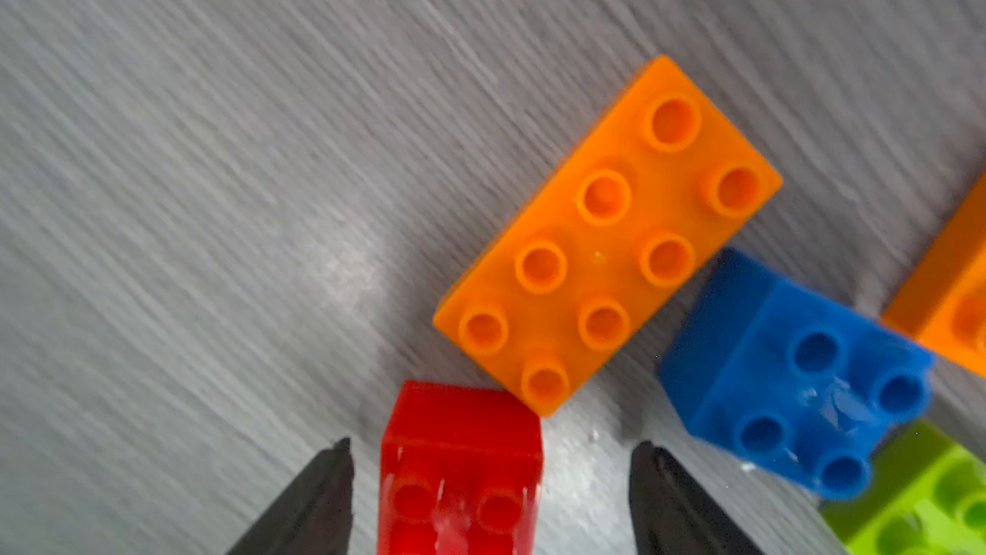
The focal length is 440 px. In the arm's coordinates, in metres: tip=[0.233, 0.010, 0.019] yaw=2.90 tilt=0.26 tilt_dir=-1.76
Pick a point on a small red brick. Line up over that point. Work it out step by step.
Small red brick: at (458, 496)
Where the gripper would land: (483, 476)
Error right in the image ≈ -0.004 m
Error up in the image ≈ 0.005 m (measured in the arm's xy plane; from this camera angle, the point appears below the landing spot)
Image right, in the arm's axes = (cos(yaw), sin(yaw)) = (cos(2.90), sin(2.90)) = (-0.971, 0.239)
Image up, in the arm's axes = (-sin(yaw), cos(yaw)) = (-0.239, -0.971)
Move = error right · image right + error up · image up = -0.004 · (-0.971, 0.239) + 0.005 · (-0.239, -0.971) = (0.003, -0.006) m
New position = tip + move = (0.233, 0.010) + (0.003, -0.006) = (0.236, 0.004) m
Distance to move = √(0.003² + (-0.006)²) = 0.007 m
Already lined up (within 0.02 m)? 0.007 < 0.02, so yes
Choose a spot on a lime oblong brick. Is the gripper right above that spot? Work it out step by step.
Lime oblong brick: at (965, 544)
Where the gripper would land: (483, 476)
Error right in the image ≈ 0.101 m
Error up in the image ≈ -0.011 m
Image right, in the arm's axes = (cos(yaw), sin(yaw)) = (cos(2.90), sin(2.90)) = (-0.971, 0.239)
Image up, in the arm's axes = (-sin(yaw), cos(yaw)) = (-0.239, -0.971)
Move = error right · image right + error up · image up = 0.101 · (-0.971, 0.239) + (-0.011) · (-0.239, -0.971) = (-0.095, 0.035) m
New position = tip + move = (0.233, 0.010) + (-0.095, 0.035) = (0.138, 0.045) m
Distance to move = √((-0.095)² + 0.035²) = 0.101 m
Lined up (within 0.02 m)? 0.101 ≥ 0.02, so no
